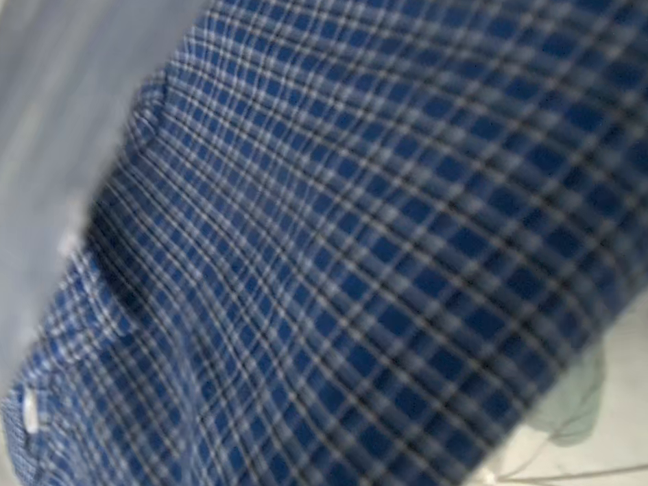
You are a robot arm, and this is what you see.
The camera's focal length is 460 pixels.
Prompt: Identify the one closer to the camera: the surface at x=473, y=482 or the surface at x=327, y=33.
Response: The surface at x=327, y=33

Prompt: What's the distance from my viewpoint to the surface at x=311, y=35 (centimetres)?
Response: 11.7 cm

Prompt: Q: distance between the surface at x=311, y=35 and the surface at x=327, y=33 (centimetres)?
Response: 0.4 cm

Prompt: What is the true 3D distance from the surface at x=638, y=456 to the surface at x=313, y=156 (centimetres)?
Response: 11.7 cm

